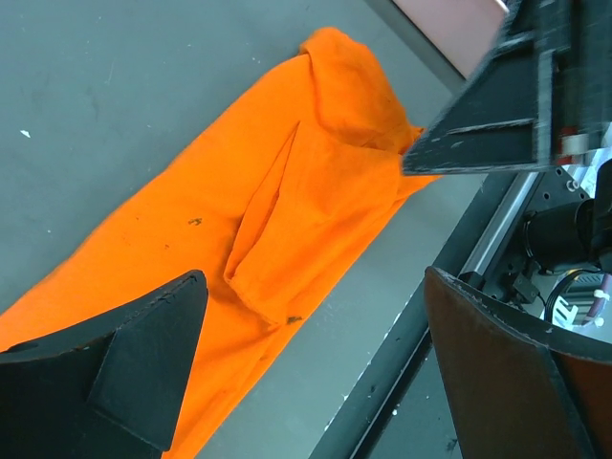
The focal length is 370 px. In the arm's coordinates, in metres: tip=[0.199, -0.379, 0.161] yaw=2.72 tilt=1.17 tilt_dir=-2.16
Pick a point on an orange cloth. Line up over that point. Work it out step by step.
Orange cloth: at (274, 200)
Spot straight below the gripper: (256, 300)
Gap right in the image: about 0.013 m
Gap up in the image: about 0.075 m
Image right, in the arm's axes = (cos(yaw), sin(yaw)) = (cos(2.72), sin(2.72)) = (-0.912, 0.409)
Image up, in the arm's axes = (-sin(yaw), cos(yaw)) = (-0.409, -0.912)
Move = gap right * image right + gap up * image up = 0.013 * (-0.912, 0.409) + 0.075 * (-0.409, -0.912) = (-0.043, -0.063) m
New position = tip + move = (0.199, -0.379) + (-0.043, -0.063) = (0.156, -0.442) m
Distance to move = sqrt((-0.043)^2 + (-0.063)^2) = 0.076 m
Lined up to begin with (within 0.02 m)? 0.076 >= 0.02, so no
